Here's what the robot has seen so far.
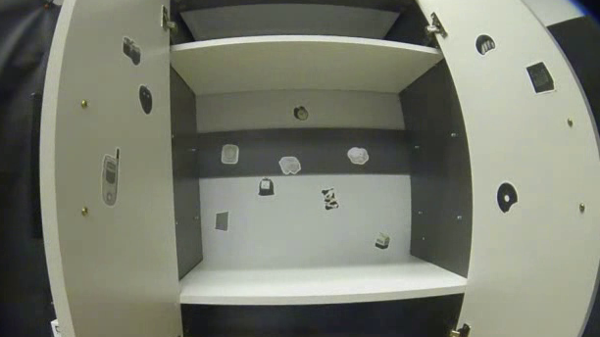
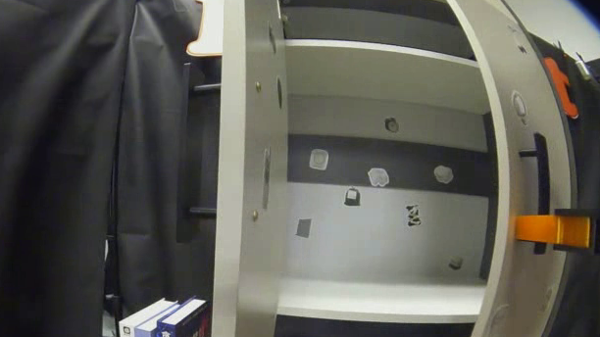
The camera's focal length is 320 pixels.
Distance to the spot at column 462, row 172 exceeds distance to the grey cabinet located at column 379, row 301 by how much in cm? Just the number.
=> 24.6
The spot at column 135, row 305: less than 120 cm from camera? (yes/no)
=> yes
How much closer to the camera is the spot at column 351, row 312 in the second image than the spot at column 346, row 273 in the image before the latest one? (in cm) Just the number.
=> 15.5
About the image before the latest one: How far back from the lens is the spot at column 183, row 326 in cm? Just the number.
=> 38.3
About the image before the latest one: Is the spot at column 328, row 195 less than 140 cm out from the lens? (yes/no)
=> yes
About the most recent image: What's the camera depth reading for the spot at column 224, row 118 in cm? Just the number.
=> 16.6
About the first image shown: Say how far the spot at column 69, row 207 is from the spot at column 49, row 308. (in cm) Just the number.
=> 71.0
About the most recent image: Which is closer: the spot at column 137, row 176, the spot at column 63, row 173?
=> spot at column 63, row 173
